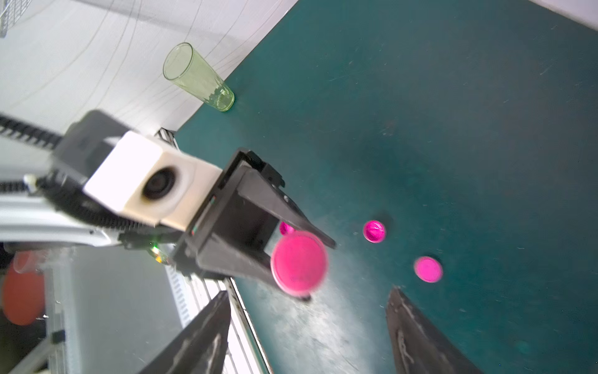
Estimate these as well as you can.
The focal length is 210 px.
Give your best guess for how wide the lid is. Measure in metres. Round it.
0.03m
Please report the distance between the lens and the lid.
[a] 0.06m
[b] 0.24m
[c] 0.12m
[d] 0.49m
c
